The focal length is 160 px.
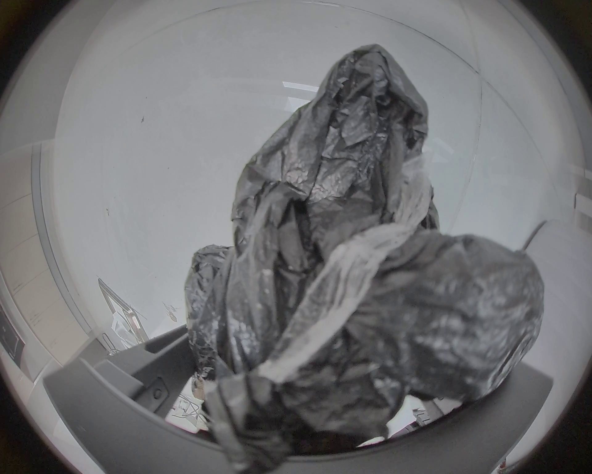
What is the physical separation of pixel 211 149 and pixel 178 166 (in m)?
0.047

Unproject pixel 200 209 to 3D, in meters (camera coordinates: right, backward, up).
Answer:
(-0.113, -0.173, 0.033)

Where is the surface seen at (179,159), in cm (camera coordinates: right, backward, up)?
(-13.6, -15.0, 9.1)

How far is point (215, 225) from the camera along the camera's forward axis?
0.182 meters

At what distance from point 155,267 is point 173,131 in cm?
19.2

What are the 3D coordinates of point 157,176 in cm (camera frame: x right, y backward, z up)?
(-18.1, -16.0, 7.9)

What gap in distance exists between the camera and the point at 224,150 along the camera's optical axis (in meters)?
0.156

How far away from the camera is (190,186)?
16.1cm

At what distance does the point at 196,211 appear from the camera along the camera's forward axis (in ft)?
0.569

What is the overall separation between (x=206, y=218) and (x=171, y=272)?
0.360 ft

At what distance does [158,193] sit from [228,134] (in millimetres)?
119

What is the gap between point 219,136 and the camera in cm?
15.0

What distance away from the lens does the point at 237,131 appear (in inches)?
6.10

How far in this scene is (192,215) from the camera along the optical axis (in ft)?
0.576

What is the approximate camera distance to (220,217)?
0.181 metres

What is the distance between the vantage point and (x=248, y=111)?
149 millimetres

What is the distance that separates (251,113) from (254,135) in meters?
0.027

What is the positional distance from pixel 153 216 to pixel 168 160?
8.0cm
